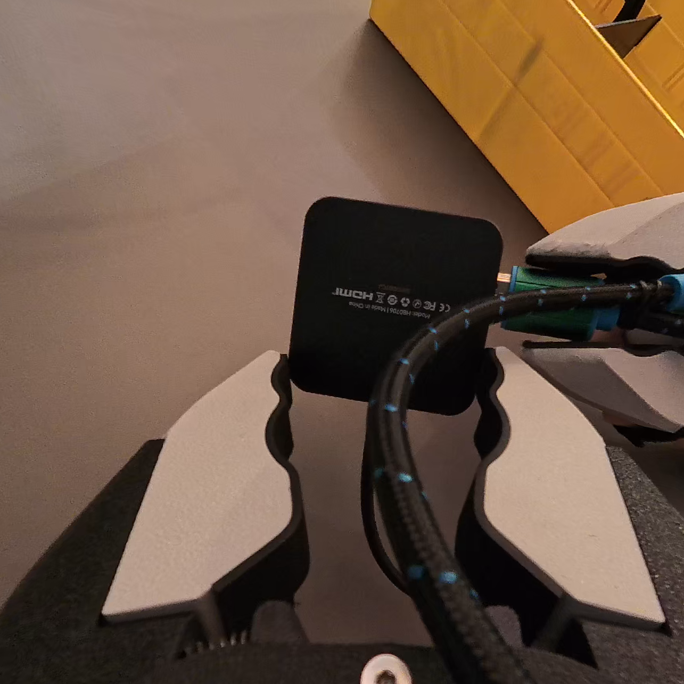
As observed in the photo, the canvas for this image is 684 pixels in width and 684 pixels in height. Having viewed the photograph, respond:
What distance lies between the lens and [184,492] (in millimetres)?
79

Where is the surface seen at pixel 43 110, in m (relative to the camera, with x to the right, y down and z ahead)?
(-0.138, -0.107, 0.232)

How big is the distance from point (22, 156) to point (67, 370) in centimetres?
10.6

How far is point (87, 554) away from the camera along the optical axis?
69 millimetres

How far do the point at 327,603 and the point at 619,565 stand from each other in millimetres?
140

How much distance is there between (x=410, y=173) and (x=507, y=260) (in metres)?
0.09

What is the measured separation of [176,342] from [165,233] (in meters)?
0.06

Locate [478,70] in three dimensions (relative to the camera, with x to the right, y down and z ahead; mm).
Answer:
(95, -183, 302)

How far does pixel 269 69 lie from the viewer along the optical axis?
0.30 meters

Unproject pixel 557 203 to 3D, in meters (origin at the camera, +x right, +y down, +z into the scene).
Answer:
(0.153, -0.097, 0.297)

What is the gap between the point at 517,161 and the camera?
12.10 inches

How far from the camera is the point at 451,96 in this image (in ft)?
1.08

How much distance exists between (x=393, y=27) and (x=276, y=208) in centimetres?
20.0

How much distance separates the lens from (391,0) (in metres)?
0.33

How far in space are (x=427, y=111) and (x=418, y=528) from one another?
0.34 m

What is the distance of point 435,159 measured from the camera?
0.31 meters

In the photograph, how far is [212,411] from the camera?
10.1 cm

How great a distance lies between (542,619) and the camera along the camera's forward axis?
0.06 metres
